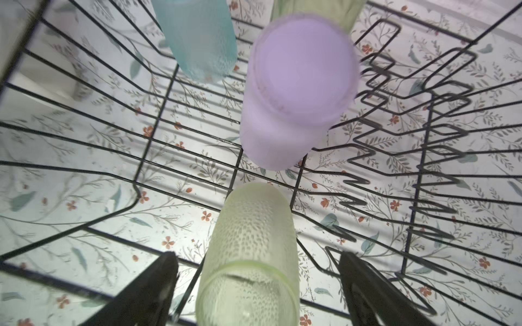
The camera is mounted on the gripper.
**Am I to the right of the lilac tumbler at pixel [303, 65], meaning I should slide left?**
no

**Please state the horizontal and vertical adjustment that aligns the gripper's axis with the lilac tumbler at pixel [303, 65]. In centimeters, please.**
2.4 cm to the right and 8.6 cm up

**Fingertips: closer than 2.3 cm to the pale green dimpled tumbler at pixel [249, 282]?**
yes

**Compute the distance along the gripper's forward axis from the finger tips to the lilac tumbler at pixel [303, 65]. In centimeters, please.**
4.3 cm

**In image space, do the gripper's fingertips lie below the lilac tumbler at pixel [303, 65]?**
yes

